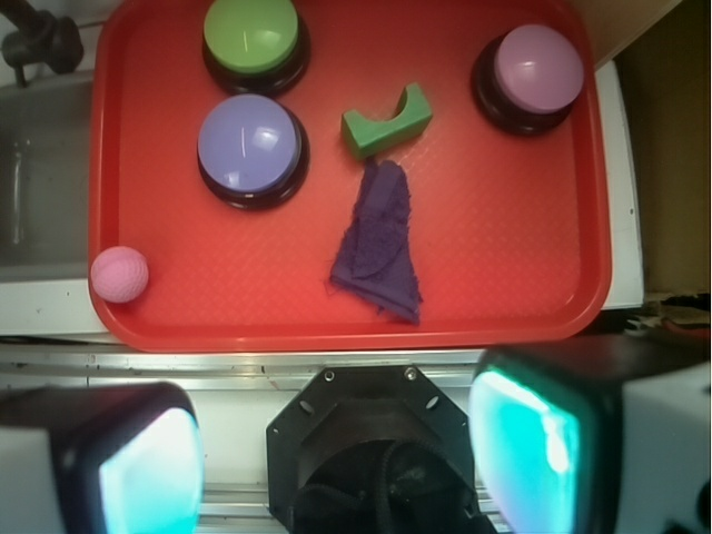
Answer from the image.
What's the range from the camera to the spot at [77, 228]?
0.293 meters
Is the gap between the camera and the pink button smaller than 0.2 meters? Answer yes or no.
no
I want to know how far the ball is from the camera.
0.252 meters
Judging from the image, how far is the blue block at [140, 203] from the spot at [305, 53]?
not in this picture
